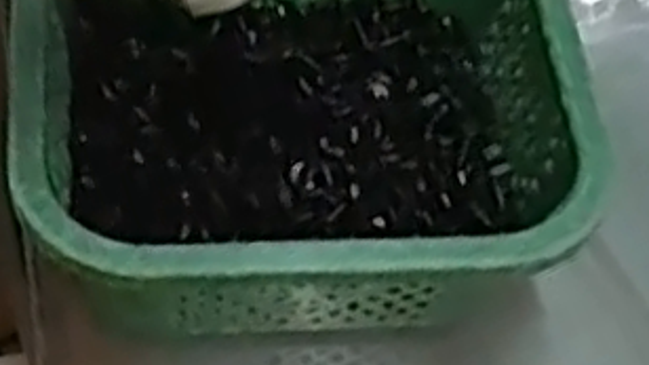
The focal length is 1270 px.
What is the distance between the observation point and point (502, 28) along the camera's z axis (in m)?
0.438

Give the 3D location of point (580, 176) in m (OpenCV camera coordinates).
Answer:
(0.070, -0.001, 0.366)

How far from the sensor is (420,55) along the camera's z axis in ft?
1.486

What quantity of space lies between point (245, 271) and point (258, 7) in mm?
146

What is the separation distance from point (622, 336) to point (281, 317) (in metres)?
0.110

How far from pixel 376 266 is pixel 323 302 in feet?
0.166

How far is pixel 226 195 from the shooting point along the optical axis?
401 millimetres

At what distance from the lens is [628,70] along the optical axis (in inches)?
19.28

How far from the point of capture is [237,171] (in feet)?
1.338

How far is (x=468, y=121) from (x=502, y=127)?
0.042 ft

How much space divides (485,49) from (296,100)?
67 mm

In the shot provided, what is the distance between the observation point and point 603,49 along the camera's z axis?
49.6cm

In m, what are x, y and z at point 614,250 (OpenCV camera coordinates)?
(0.095, 0.023, 0.435)

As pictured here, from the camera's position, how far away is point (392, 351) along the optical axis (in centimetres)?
40.7

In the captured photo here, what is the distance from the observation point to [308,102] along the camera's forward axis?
1.439ft

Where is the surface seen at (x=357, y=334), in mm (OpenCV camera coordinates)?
(10, 48, 406)

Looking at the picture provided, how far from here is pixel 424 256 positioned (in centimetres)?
34.8
